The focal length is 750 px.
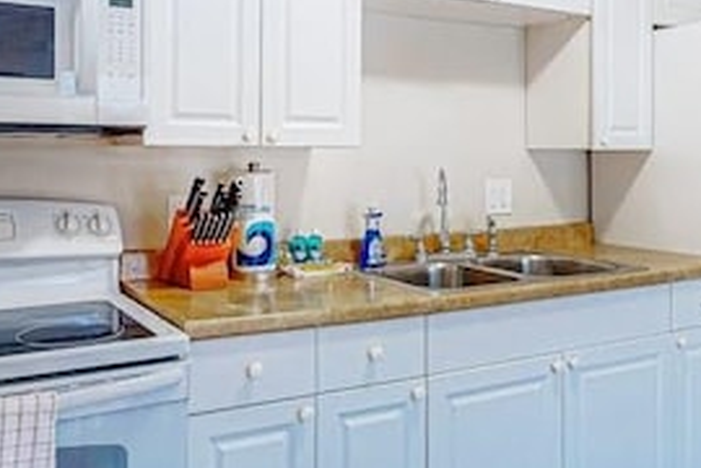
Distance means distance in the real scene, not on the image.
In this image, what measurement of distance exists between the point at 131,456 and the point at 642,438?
5.11 feet

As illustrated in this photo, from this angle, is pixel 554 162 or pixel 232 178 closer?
pixel 232 178

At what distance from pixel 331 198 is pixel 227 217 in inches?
17.9

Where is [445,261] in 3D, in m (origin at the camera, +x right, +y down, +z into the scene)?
(0.32, 0.08, 2.55)

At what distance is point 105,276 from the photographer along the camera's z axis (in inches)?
76.9

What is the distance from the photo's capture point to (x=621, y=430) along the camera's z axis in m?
2.29

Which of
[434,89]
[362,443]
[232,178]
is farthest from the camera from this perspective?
[434,89]

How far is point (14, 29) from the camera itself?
157 centimetres

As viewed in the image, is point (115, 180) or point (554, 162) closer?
point (115, 180)

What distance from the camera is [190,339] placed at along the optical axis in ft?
5.24

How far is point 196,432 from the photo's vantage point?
1626 mm

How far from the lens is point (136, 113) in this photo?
66.3 inches

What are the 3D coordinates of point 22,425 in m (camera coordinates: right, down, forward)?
(-0.57, 0.33, 1.34)

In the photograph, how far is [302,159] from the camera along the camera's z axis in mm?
2372

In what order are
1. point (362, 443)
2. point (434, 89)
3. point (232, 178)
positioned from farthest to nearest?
1. point (434, 89)
2. point (232, 178)
3. point (362, 443)

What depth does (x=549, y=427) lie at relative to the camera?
6.99ft

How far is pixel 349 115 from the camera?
210 cm

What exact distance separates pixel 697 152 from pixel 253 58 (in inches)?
62.3

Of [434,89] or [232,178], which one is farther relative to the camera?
[434,89]

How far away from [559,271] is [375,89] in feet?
2.97

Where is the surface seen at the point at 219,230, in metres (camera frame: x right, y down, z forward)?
(-0.36, -0.02, 2.07)

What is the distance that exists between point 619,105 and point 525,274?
68 cm

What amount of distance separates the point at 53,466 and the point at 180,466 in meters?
0.26
